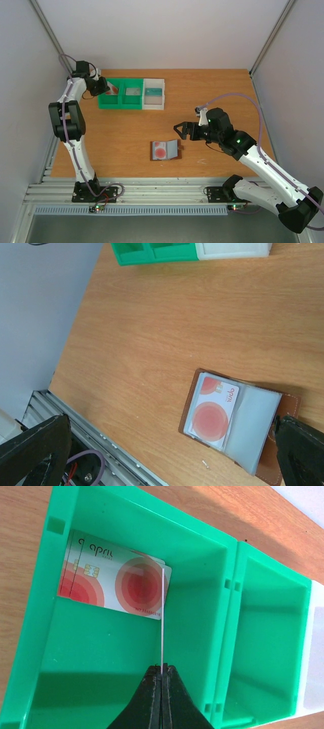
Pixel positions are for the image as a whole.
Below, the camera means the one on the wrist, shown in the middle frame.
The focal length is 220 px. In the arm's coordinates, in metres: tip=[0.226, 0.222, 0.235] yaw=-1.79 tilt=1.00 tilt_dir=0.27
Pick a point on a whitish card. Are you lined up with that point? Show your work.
Whitish card: at (213, 409)
Where the gripper would land if lowered straight down: (284, 434)
Gap right in the picture ~ -0.084 m
Gap up in the picture ~ 0.033 m
Picture right, in the arm's axes = (cos(yaw), sin(yaw)) = (cos(-1.79), sin(-1.79)) = (-0.217, -0.976)
Picture up, in the arm's axes = (-sin(yaw), cos(yaw)) = (0.976, -0.217)
Move = gap right * picture right + gap up * picture up = -0.084 * (-0.217, -0.976) + 0.033 * (0.976, -0.217) = (0.050, 0.075) m
New position = tip + move = (0.226, 0.222) + (0.050, 0.075) = (0.276, 0.297) m
Distance to move = sqrt(0.050**2 + 0.075**2) = 0.090 m
Lined up (within 0.02 m)? 0.090 >= 0.02, so no
